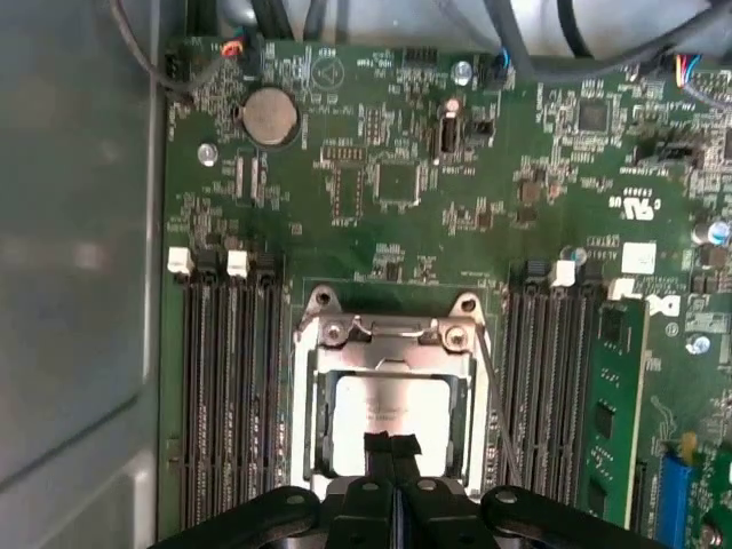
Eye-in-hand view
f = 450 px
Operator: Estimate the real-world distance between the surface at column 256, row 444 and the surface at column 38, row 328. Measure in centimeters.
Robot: 9.3 centimeters
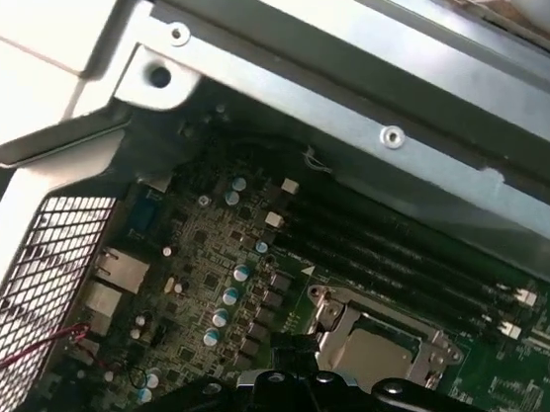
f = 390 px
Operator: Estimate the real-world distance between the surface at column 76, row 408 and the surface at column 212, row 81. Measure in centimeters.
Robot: 22.3 centimeters
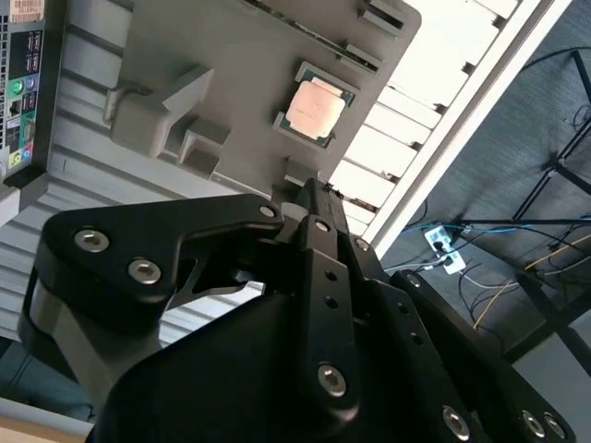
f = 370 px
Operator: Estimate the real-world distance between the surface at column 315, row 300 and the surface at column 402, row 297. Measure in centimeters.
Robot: 3.2 centimeters
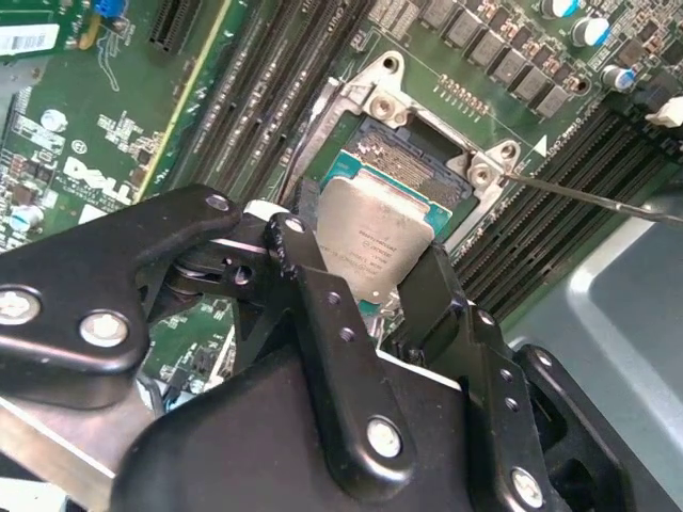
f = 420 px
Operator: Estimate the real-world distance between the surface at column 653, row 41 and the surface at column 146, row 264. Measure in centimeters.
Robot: 17.6 centimeters
